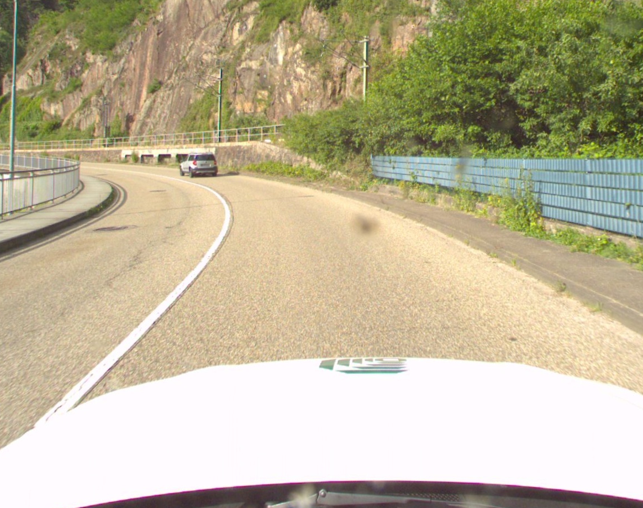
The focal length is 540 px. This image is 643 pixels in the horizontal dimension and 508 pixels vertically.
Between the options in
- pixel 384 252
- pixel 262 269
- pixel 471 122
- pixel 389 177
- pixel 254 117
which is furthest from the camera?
pixel 254 117

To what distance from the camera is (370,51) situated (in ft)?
130

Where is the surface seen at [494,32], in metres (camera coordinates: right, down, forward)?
(5.29, -6.60, 15.20)

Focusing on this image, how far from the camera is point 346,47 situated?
42244 millimetres

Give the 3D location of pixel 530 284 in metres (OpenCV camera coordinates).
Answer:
(2.41, 0.33, 6.19)

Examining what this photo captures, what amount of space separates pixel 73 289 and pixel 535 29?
1292 cm

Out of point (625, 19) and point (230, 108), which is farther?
point (230, 108)

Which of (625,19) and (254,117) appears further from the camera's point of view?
(254,117)

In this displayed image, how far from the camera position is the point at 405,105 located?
62.2 feet

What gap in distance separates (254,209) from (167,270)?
329 inches

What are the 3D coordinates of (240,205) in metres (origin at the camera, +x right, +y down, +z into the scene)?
(-2.65, -1.60, 17.78)

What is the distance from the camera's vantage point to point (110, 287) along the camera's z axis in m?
7.32

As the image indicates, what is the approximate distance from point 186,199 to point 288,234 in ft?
38.4

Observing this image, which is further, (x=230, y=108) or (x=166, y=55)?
(x=166, y=55)

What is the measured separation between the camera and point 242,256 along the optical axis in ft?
29.0

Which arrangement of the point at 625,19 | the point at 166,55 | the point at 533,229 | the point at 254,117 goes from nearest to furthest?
the point at 533,229
the point at 625,19
the point at 254,117
the point at 166,55

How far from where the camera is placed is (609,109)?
37.3ft

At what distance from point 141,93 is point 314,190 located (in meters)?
62.6

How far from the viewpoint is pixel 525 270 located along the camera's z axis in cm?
684

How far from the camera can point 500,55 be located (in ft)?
47.0

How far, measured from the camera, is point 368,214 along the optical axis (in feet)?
45.6

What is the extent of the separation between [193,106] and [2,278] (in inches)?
2345

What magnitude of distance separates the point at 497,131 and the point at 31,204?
15.1m
